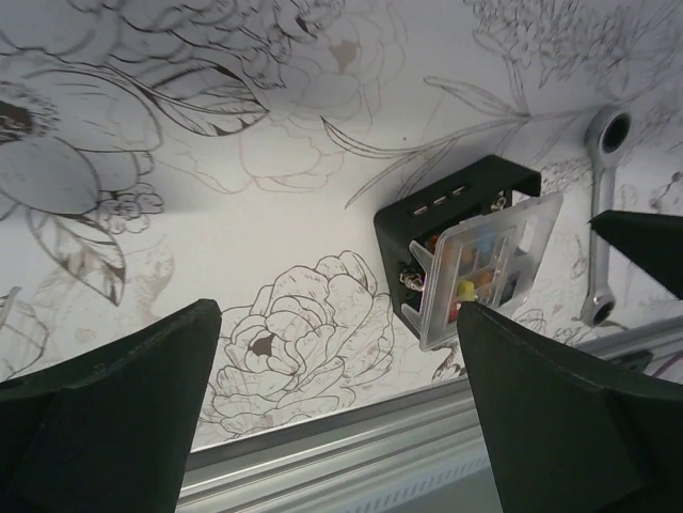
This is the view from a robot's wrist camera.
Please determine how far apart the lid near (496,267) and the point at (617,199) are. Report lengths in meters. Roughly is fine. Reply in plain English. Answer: My estimate is 0.18 m.
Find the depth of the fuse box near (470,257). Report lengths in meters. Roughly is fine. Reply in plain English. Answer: Roughly 0.21 m.
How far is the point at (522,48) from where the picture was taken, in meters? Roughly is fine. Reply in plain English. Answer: Its depth is about 0.22 m.
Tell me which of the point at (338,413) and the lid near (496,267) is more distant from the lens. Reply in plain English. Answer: The point at (338,413) sits farther back.
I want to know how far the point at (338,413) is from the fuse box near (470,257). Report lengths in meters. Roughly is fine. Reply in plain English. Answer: 0.16 m
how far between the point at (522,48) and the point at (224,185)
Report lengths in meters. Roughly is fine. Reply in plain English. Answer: Somewhere around 0.17 m.
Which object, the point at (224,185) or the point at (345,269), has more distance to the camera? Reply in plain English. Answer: the point at (345,269)
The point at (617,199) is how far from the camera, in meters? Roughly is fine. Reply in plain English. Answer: The depth is 0.33 m.
